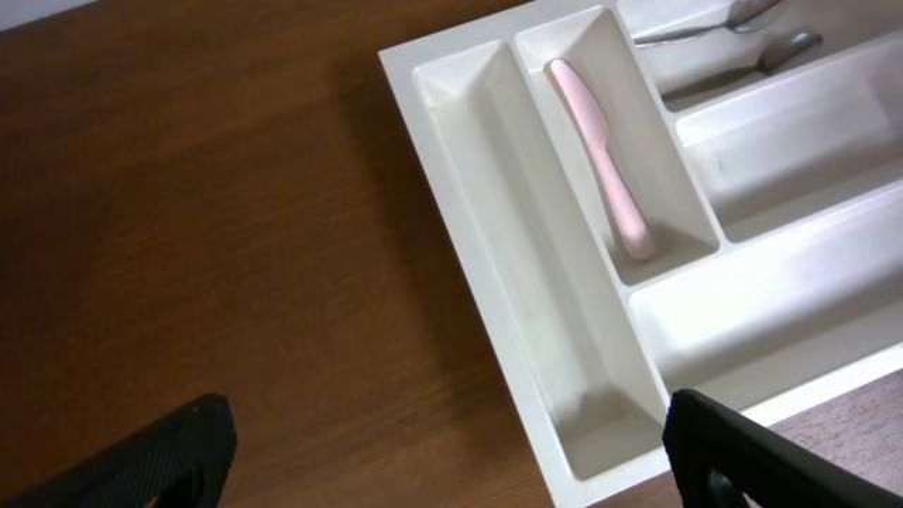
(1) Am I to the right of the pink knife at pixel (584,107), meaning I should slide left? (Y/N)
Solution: N
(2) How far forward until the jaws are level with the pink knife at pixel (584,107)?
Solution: 0.315 m
